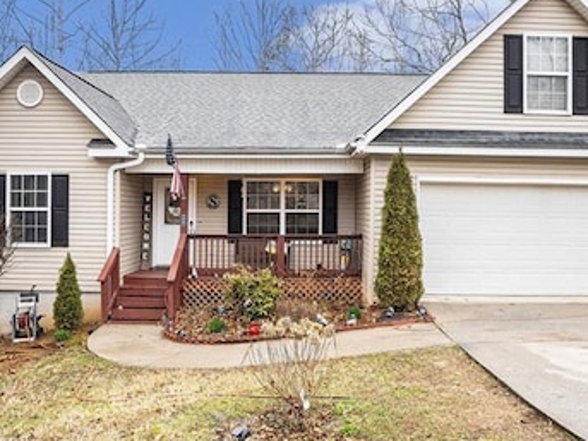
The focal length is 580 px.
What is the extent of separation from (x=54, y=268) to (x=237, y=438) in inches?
312

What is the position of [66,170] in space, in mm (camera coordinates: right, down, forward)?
(-4679, -1026, 11812)

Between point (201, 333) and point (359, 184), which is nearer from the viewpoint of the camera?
point (201, 333)

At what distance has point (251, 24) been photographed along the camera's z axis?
2752 cm

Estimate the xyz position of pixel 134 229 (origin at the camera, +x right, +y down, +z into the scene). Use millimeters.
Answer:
(-3559, 185, 12895)

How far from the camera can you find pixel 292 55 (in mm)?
26955

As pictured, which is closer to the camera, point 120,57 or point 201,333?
point 201,333

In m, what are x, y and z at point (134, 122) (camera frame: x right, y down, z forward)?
(-3.75, -2.30, 13.50)

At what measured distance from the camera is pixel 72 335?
35.3 ft

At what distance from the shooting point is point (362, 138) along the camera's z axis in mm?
10853

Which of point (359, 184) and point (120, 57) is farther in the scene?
point (120, 57)

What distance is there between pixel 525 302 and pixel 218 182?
23.1 feet

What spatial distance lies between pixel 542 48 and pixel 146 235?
936 centimetres

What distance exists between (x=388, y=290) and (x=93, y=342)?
517cm

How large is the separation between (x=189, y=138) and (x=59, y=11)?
16837 mm

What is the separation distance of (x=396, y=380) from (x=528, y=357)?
6.21 ft

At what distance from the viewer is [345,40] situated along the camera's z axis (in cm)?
2677

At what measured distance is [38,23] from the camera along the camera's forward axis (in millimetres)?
25357

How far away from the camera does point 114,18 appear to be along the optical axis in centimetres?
2644

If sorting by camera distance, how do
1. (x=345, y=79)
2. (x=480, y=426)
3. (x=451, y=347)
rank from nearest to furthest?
(x=480, y=426)
(x=451, y=347)
(x=345, y=79)

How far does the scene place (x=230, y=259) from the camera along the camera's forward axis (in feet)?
40.5

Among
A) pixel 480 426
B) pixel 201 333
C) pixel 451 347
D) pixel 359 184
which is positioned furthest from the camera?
pixel 359 184

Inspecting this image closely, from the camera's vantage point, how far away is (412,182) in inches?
434
